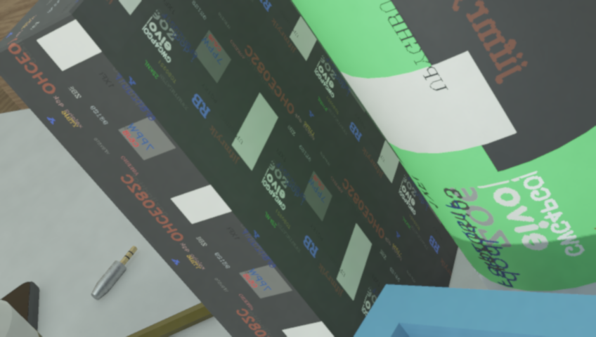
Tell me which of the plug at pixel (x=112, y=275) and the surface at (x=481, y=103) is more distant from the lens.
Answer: plug at pixel (x=112, y=275)
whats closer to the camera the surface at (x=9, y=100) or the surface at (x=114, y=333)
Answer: surface at (x=114, y=333)
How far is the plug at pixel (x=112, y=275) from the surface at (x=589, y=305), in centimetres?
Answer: 36.3
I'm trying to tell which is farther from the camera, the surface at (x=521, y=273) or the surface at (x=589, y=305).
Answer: surface at (x=521, y=273)
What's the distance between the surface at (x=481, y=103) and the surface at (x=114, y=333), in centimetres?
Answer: 30.8
